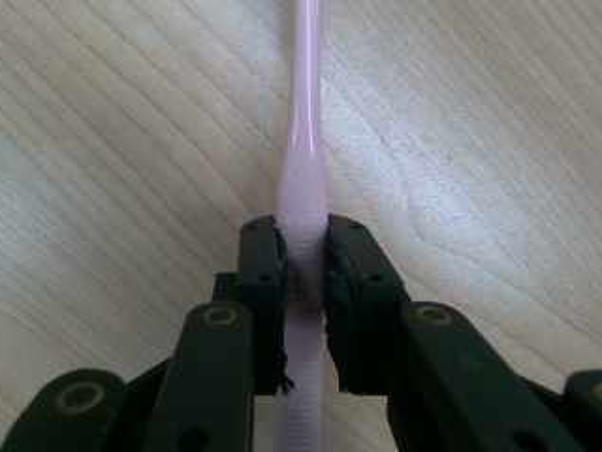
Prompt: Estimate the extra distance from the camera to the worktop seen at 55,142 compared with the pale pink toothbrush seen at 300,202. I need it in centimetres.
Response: 2.4

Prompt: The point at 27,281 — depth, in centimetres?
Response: 12.2

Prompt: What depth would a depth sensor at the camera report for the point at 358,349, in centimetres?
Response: 7.8

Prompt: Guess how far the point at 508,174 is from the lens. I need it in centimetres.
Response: 12.8

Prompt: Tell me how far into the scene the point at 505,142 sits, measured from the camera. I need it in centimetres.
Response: 12.6

